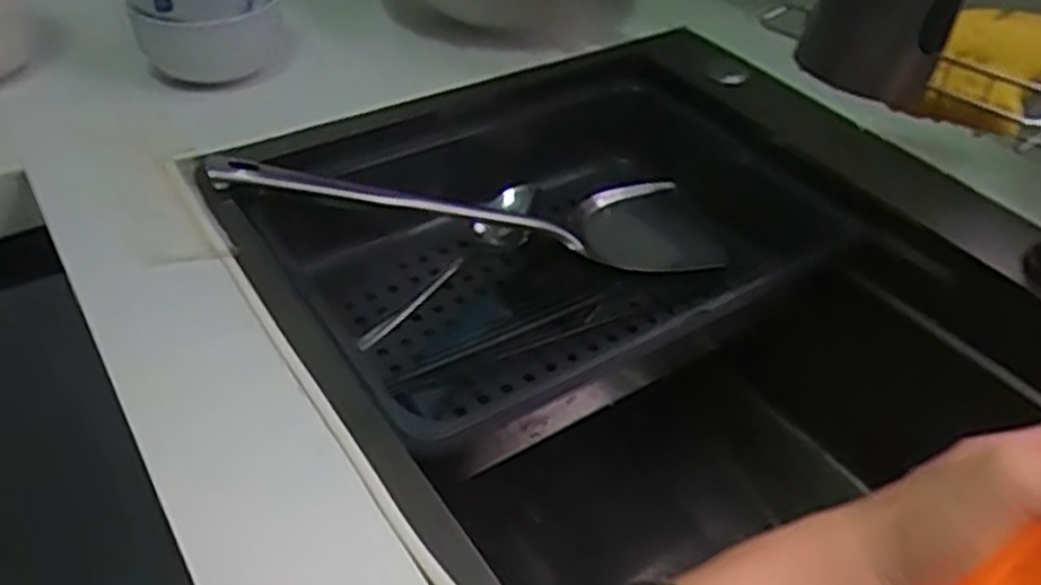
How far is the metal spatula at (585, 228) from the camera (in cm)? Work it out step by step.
Edge pixels: (215, 186), (697, 212)
True size ≈ 32.0 cm
Size in the image = √((697 - 215)² + (212 - 186)²) = 483 px
Focal length ≈ 820 px
Distance = focal length × true size / size in the image = 820 × 32.0 / 483 = 54.3 cm
